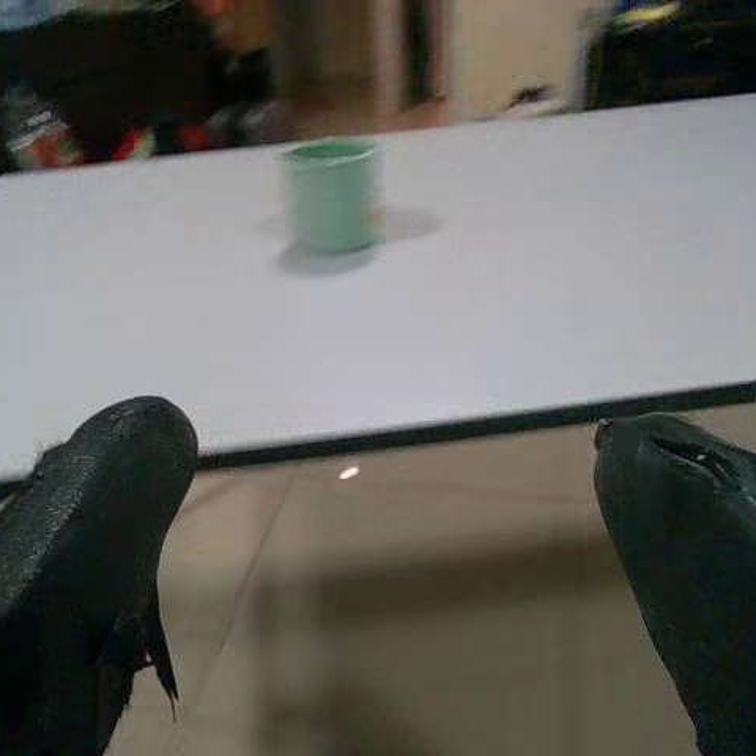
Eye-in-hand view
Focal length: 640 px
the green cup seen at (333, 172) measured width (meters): 0.07
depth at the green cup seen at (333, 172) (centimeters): 46
